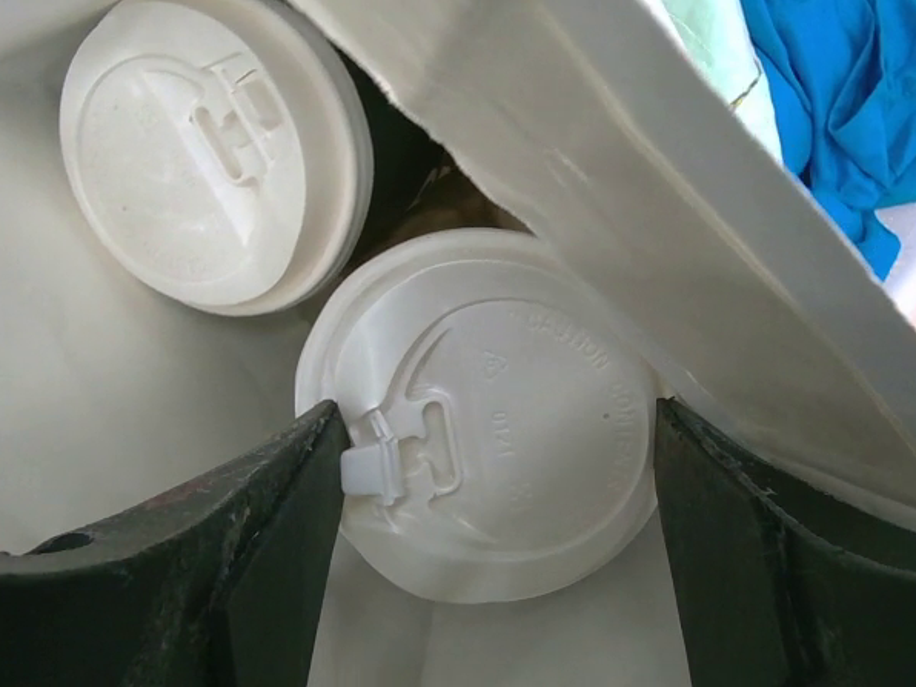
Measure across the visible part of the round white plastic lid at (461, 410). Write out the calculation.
Actual size ~ 8.2 cm
Opposite edges: (349, 279), (595, 568)
Apparent size = sqrt((595 - 349)**2 + (568 - 279)**2) = 380 px
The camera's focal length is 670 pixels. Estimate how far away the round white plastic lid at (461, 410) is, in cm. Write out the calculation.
Distance from the camera = focal length * actual size / apparent size = 670 * 8.2 / 380 = 14.5 cm
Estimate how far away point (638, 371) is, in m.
0.141
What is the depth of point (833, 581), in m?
0.067
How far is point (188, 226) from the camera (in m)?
0.178
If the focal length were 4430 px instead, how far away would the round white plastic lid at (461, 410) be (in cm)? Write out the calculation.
Distance from the camera = focal length * actual size / apparent size = 4430 * 8.2 / 380 = 95.6 cm
